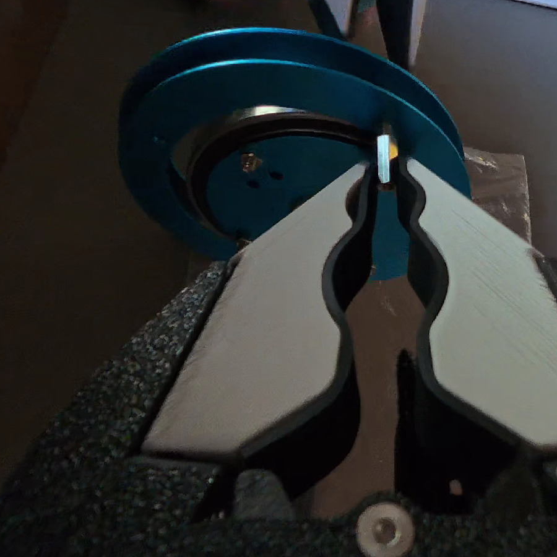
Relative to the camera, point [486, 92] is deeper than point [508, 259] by 0.20m.
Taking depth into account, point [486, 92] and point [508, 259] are 0.25m apart.
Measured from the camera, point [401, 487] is 0.22m away.
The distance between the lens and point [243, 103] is 0.14m.
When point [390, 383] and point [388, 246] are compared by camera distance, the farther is point [390, 383].
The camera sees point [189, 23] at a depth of 0.27m.
